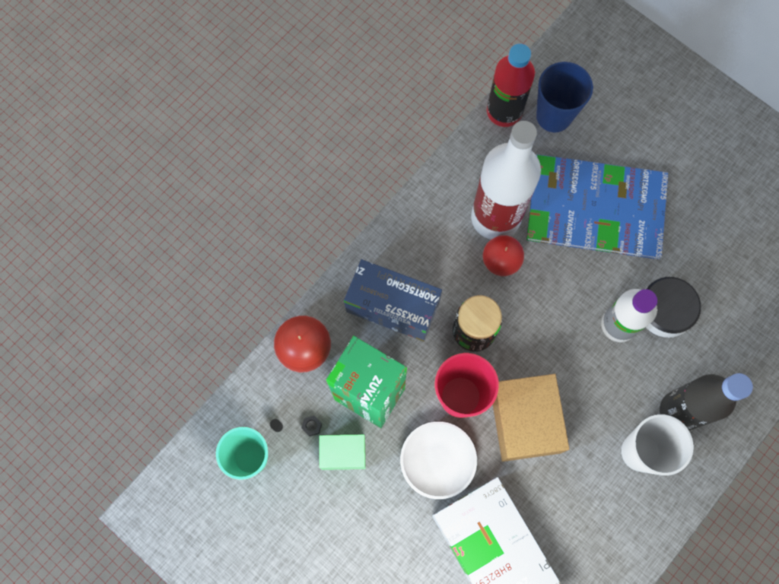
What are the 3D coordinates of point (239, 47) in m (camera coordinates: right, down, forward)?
(-0.385, -0.627, 2.337)

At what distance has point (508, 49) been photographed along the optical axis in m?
2.335

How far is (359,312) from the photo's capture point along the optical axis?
4.300 feet

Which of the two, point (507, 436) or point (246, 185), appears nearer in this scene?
point (507, 436)

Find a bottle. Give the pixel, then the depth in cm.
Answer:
(706, 399), 114.6 cm

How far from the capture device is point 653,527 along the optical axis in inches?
49.88

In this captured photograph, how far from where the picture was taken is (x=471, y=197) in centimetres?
139.2

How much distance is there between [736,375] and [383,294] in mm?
473

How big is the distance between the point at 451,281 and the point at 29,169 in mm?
1359

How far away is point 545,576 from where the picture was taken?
46.92 inches

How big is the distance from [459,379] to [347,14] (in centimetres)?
136.2

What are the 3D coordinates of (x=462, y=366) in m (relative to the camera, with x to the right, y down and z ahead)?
(0.102, 0.104, 1.265)

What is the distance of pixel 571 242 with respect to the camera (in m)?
1.362

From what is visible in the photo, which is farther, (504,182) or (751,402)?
(751,402)

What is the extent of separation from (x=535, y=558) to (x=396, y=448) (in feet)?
0.798

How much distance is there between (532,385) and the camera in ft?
4.102

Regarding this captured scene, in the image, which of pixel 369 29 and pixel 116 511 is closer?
pixel 116 511

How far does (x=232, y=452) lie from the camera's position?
1273 mm
